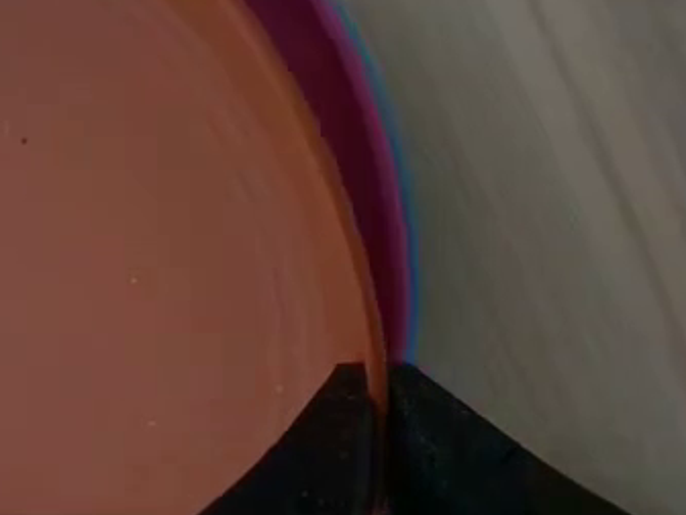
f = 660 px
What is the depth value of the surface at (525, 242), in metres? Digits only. 0.28
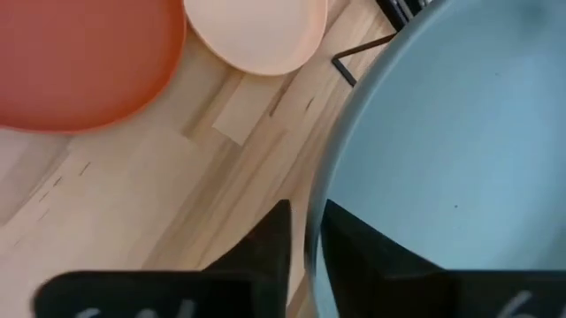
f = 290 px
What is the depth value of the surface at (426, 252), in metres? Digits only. 0.15
